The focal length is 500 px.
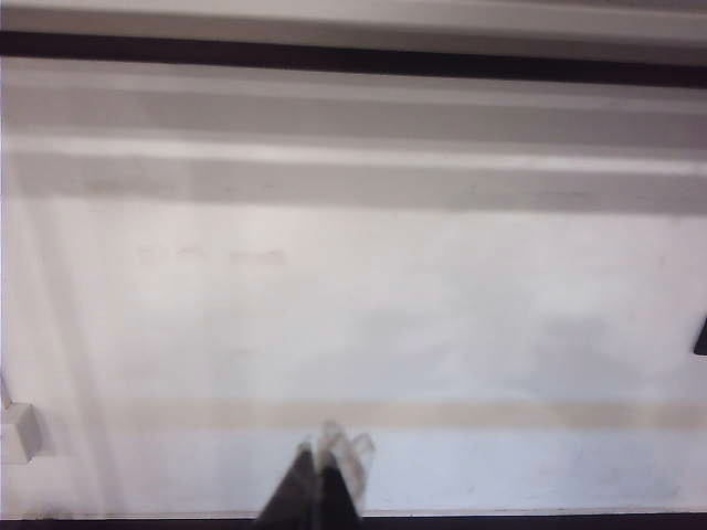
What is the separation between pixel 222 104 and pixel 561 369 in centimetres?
31.8

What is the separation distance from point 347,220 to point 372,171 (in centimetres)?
3.7

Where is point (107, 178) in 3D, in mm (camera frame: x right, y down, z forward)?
(-160, -55, 316)

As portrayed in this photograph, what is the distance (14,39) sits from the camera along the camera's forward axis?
277mm

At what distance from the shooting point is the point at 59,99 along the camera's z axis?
0.293m

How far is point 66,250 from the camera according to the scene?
336mm

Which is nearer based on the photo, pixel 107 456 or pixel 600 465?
pixel 107 456

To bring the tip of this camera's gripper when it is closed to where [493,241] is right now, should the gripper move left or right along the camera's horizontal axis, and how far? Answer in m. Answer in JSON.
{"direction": "right", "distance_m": 0.100}

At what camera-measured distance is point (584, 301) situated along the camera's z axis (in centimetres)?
37.5

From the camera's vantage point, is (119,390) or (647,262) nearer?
(647,262)

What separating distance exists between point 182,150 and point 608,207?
0.920 feet

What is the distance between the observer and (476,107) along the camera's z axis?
1.008 feet

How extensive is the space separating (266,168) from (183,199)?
0.191ft

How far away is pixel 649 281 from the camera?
14.56 inches

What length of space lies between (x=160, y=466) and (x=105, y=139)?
27.9 centimetres

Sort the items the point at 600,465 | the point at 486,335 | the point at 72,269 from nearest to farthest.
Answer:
the point at 72,269 < the point at 486,335 < the point at 600,465

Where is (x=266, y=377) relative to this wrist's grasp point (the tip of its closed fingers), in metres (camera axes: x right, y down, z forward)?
(-0.066, 0.049, 0.297)

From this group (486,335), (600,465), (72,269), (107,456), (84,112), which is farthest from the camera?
(600,465)

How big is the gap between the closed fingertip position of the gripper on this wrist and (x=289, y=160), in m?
0.247

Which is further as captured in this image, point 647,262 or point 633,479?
point 633,479

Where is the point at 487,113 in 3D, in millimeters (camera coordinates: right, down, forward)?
(77, -94, 309)

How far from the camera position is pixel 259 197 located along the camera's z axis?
326mm

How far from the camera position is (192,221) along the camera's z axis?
0.331 m

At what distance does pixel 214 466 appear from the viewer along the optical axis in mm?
434

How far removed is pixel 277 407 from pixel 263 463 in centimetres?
6.4

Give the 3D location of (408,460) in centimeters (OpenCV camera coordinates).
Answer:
(4.0, 17.1, 44.2)

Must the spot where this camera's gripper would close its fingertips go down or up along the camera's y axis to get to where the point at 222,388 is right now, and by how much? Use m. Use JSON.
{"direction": "down", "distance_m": 0.058}
